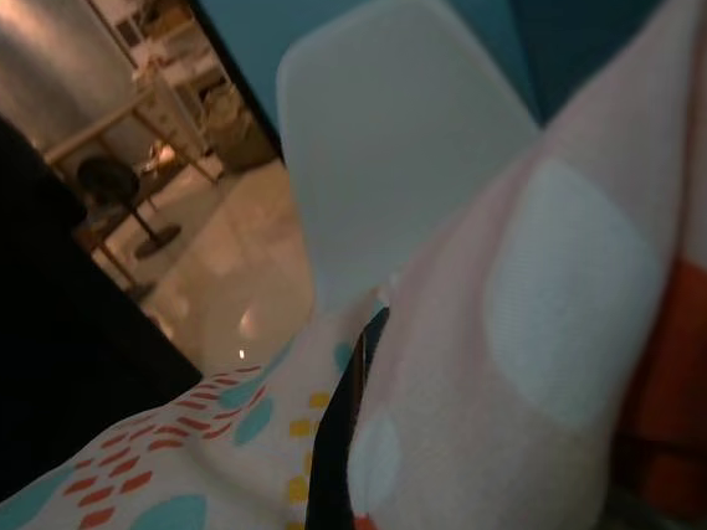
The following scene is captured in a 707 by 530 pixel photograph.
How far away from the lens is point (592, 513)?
60 millimetres

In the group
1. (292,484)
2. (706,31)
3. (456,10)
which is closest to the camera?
(706,31)

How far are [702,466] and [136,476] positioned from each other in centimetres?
10.8

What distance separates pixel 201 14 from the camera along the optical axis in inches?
29.33

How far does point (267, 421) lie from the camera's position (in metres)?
0.111

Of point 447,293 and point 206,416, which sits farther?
point 206,416

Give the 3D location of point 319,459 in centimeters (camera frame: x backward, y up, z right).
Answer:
(-7.7, -2.9, -0.5)

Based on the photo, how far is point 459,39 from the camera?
0.667m

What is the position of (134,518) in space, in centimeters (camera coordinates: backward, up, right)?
(-10.1, -4.9, -4.3)

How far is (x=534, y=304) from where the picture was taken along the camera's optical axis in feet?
0.184

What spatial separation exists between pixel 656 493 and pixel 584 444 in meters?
0.018

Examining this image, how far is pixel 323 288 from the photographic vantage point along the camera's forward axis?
0.769 m

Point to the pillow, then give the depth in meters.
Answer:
[556,336], 0.055 meters

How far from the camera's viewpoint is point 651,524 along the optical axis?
0.066 metres

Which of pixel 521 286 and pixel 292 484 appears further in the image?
pixel 292 484

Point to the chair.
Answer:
[394, 124]

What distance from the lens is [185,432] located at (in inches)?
4.90

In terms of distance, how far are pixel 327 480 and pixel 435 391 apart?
2.4 centimetres
